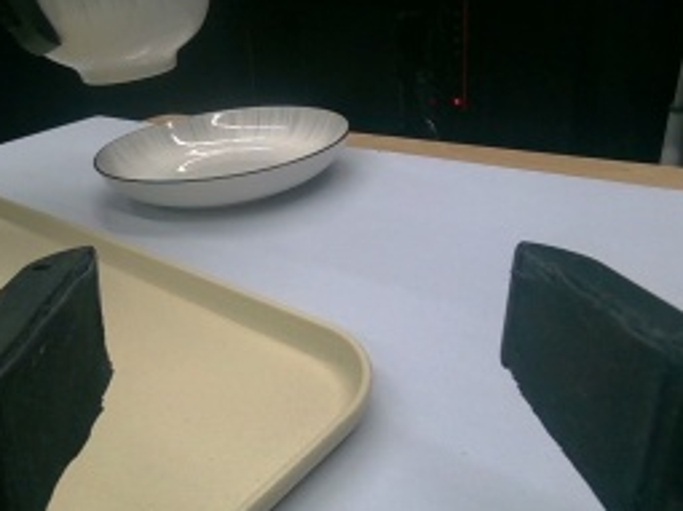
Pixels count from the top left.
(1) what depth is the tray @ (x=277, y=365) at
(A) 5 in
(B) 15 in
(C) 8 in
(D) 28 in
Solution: C
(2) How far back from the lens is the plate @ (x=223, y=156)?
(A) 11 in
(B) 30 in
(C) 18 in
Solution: C
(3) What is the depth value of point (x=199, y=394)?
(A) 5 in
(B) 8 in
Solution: B
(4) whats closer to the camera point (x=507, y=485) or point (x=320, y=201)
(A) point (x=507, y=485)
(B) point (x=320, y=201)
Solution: A
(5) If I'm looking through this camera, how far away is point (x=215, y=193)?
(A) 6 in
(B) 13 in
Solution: B
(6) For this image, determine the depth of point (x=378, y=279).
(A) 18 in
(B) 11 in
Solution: B
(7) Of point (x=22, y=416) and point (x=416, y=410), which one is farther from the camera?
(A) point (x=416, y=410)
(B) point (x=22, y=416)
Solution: A
